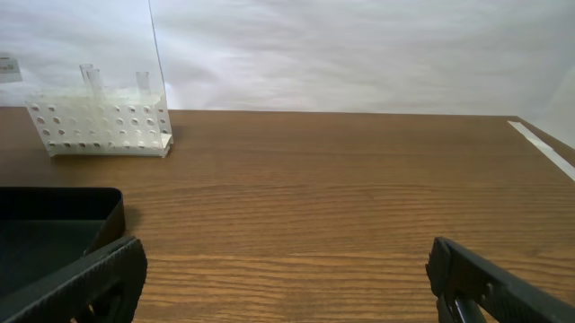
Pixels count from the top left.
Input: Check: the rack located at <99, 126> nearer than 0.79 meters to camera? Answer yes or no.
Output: Yes.
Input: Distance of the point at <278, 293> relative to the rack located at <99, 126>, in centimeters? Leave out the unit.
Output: 35.4
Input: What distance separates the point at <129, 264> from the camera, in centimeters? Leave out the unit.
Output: 9.0
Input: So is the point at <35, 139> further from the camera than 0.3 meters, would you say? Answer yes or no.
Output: Yes.
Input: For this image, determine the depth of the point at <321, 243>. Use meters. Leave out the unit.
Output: 0.323
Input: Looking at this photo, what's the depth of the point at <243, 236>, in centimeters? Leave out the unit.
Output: 32.8
